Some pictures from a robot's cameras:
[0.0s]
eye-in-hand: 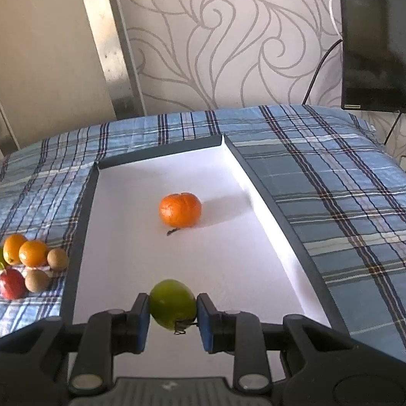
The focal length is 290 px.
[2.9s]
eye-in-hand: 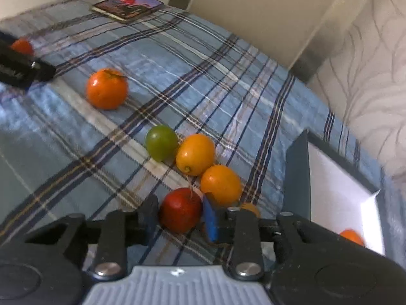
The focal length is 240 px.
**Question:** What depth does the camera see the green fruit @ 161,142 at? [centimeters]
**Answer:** 19.5 cm

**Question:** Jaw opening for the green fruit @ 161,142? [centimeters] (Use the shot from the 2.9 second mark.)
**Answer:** 2.9 cm

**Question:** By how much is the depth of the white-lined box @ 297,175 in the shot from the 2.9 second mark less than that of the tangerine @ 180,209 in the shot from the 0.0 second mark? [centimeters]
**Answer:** 4.6 cm

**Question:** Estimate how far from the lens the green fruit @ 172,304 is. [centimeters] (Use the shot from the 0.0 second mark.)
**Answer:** 13.2 cm

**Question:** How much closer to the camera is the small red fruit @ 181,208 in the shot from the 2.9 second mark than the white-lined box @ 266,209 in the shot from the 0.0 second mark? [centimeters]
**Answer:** 9.2 cm

